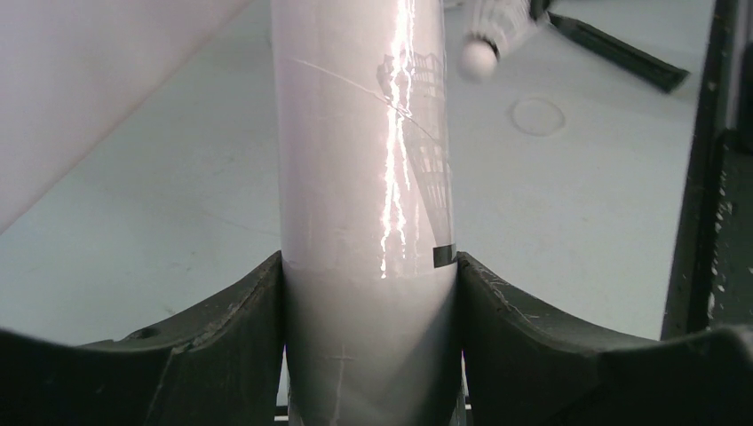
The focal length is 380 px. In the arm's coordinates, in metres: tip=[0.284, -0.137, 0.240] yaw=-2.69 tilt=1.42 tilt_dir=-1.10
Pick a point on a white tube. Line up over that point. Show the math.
White tube: at (369, 266)
Going straight down, the gripper lands at: (374, 260)
Gap right in the picture ≈ 0.002 m
Gap up in the picture ≈ -0.018 m
Picture right, in the arm's axes = (cos(yaw), sin(yaw)) = (cos(-2.69), sin(-2.69)) = (-0.900, -0.436)
Picture up, in the arm's axes = (-sin(yaw), cos(yaw)) = (0.436, -0.900)
Move = gap right * picture right + gap up * picture up = 0.002 * (-0.900, -0.436) + (-0.018) * (0.436, -0.900) = (-0.010, 0.015) m
New position = tip + move = (0.284, -0.137) + (-0.010, 0.015) = (0.274, -0.122) m
Length of the move = sqrt((-0.010)^2 + 0.015^2) = 0.018 m
Lined up already (within 0.02 m)? 0.018 < 0.02, so yes
